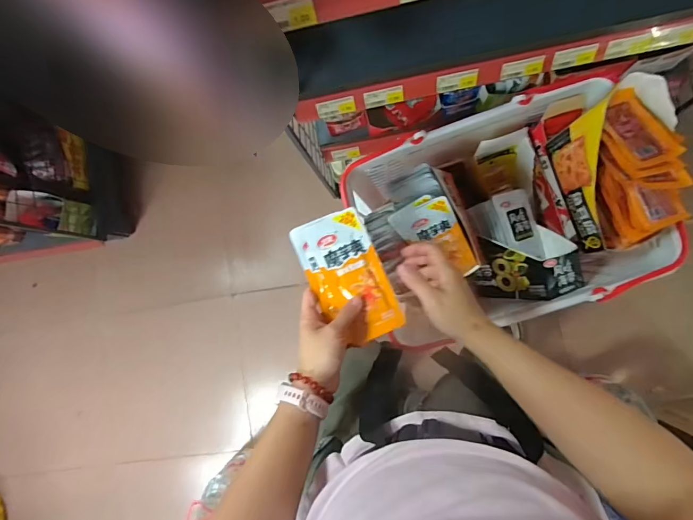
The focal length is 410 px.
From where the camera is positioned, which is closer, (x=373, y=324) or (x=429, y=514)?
(x=429, y=514)

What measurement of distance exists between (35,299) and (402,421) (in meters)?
1.496

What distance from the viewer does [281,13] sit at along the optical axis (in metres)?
0.415

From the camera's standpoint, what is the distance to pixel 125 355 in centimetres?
137.7

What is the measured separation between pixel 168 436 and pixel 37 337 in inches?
21.84

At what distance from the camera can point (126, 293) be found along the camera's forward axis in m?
1.356

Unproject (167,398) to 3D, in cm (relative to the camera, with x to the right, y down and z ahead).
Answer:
(-59.1, 45.6, 135.4)

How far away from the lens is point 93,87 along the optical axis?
1277 millimetres

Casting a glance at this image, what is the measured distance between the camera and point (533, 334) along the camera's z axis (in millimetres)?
1235

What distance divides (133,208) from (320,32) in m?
1.038

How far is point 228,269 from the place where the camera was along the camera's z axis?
1.331 meters

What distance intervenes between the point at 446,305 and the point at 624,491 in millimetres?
207

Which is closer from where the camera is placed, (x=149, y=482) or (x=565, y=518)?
(x=565, y=518)

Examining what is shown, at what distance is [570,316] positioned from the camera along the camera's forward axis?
136.5cm

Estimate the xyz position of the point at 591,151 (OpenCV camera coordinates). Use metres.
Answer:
(0.316, -0.139, 0.529)

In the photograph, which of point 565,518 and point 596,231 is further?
point 596,231

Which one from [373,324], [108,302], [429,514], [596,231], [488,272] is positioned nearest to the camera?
[429,514]

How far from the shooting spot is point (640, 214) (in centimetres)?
54.7

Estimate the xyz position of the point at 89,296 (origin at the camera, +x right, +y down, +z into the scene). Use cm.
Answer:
(-86.8, 12.5, 138.5)

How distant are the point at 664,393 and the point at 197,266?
1.457 meters

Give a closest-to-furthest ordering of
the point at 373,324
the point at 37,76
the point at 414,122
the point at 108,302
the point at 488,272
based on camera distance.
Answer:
the point at 373,324 < the point at 488,272 < the point at 414,122 < the point at 37,76 < the point at 108,302

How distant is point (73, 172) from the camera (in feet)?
3.857

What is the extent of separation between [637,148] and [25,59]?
1.455 metres
